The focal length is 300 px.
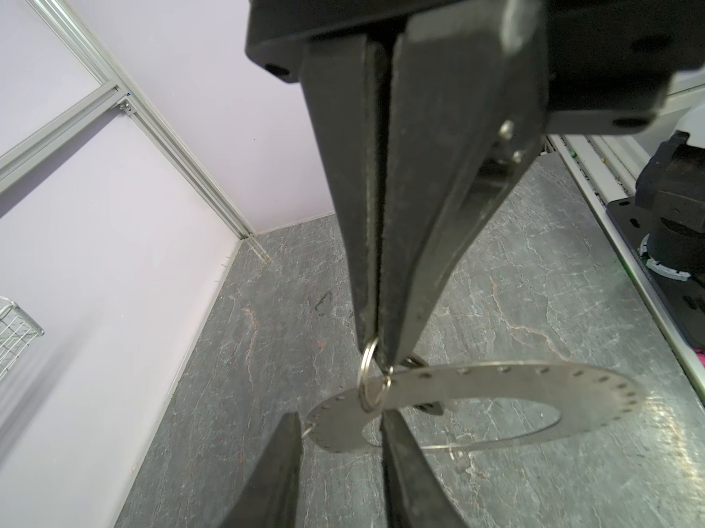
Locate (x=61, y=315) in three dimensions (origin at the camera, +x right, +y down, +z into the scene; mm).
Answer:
(-462, 77, 441)

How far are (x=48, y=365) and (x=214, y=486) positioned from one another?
304mm

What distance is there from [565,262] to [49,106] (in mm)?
822

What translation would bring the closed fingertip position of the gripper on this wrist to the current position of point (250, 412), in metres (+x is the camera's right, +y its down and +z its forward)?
(-0.154, 0.166, 0.358)

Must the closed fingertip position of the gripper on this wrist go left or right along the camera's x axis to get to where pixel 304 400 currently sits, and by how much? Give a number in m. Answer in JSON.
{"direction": "left", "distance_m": 0.066}

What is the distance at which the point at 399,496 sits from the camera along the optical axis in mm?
72

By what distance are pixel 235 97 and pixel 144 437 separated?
61.7cm

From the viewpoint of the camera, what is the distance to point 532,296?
0.40 meters

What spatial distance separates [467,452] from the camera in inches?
12.72

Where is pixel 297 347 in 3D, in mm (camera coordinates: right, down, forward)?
(-94, 132, 495)

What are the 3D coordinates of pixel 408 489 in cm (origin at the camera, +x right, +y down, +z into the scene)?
(1.2, 4.6, 6.6)

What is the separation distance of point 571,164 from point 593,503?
444 mm

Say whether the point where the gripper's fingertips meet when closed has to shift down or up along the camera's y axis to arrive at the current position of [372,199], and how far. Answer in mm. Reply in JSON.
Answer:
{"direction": "up", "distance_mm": 64}

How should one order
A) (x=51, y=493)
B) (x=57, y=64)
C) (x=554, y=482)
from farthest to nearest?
(x=57, y=64)
(x=51, y=493)
(x=554, y=482)

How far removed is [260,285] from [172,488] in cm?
34.8

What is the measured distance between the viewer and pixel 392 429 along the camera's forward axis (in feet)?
0.28

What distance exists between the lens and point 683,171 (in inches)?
10.56

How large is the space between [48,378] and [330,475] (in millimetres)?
438

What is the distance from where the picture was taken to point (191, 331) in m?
0.63

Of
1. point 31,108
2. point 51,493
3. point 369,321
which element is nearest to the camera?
point 369,321

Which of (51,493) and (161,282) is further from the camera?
(161,282)

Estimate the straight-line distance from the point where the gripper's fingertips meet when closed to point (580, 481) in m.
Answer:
0.31

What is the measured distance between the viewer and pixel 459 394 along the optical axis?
4.32 inches

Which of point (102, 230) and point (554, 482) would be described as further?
point (102, 230)

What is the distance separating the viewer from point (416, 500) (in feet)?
0.21

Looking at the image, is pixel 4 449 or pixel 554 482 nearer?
pixel 554 482

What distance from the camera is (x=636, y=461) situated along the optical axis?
27.6cm
